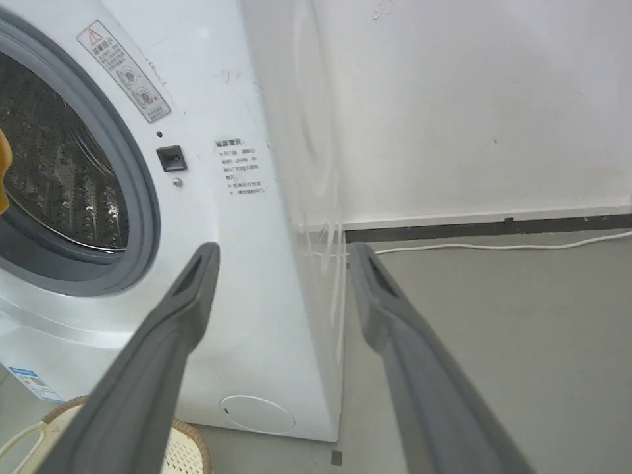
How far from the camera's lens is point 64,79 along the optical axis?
232mm

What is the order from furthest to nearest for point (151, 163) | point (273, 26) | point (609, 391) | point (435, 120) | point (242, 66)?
point (435, 120)
point (609, 391)
point (151, 163)
point (273, 26)
point (242, 66)

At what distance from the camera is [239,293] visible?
321 millimetres

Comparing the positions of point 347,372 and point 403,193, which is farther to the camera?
point 403,193

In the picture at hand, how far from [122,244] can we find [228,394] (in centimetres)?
27.5

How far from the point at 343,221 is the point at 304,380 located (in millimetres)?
528

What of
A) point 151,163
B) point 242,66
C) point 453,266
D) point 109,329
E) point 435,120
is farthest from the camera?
point 453,266

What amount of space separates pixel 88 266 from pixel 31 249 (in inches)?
3.47

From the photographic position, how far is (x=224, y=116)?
223 mm

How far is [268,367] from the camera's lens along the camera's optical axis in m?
0.39

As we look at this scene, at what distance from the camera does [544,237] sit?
81.1 cm

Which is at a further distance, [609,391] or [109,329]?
[609,391]

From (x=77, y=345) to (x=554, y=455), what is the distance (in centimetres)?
69.6

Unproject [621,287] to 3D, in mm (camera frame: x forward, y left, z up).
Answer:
(679, -594, -98)

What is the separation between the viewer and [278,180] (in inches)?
9.76

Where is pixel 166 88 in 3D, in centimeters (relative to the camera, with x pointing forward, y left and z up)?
(21.4, 10.5, 10.5)

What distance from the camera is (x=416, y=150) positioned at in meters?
0.76

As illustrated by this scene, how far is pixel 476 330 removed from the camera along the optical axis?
2.136 ft

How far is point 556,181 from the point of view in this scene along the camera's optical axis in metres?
0.77

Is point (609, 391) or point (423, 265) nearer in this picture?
point (609, 391)

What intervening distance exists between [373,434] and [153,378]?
0.55m

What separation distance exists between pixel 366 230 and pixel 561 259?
1.406 feet

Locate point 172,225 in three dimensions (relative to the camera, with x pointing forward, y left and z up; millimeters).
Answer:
(310, 144, 12)
